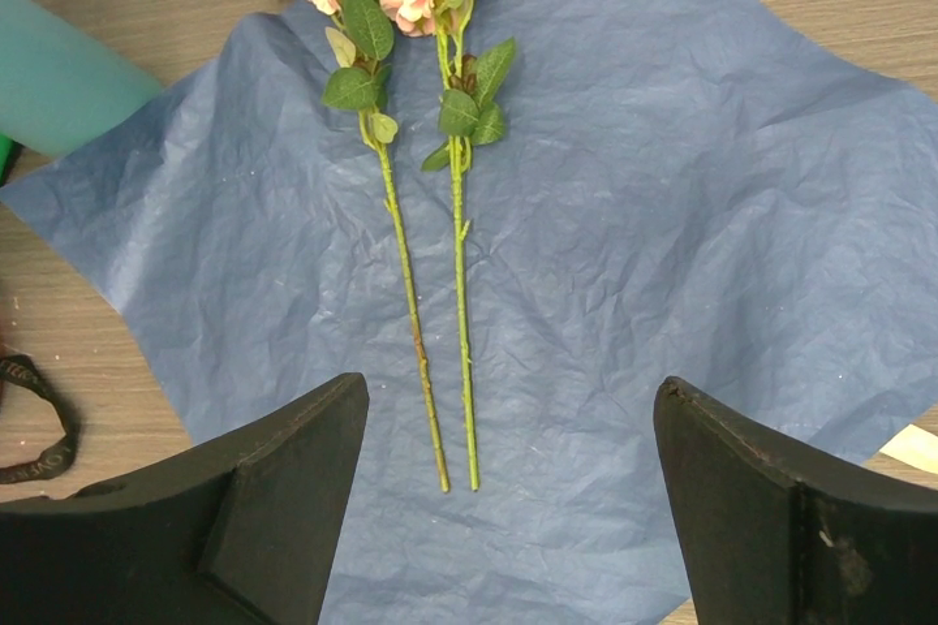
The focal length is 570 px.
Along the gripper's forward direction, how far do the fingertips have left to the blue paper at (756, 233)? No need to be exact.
about 8 in

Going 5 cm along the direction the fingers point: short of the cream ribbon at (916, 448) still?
yes

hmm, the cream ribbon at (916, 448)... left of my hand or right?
right

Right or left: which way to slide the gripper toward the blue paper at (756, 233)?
right

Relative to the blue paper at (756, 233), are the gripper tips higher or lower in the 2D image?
lower

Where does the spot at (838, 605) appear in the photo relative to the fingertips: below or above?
below

